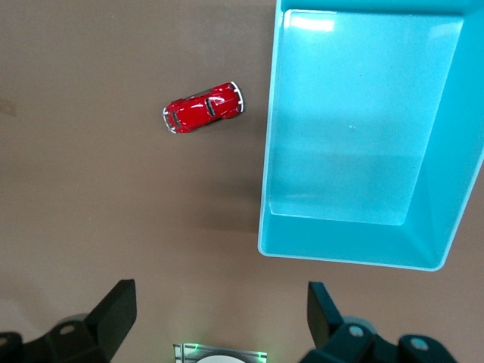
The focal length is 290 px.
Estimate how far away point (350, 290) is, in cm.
52.0
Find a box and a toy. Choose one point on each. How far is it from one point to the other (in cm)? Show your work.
Box: at (356, 135), depth ≈ 42.0 cm
Toy: at (205, 107), depth ≈ 39.8 cm
Offset in the image plane ≈ 21.8 cm
Depth offset = 42.0 − 39.8 = 2.2 cm
Distance = √(offset in the image plane² + depth offset²) = √(21.8² + 2.2²) = 21.9 cm
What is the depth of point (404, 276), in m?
0.50
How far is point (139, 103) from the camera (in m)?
0.44
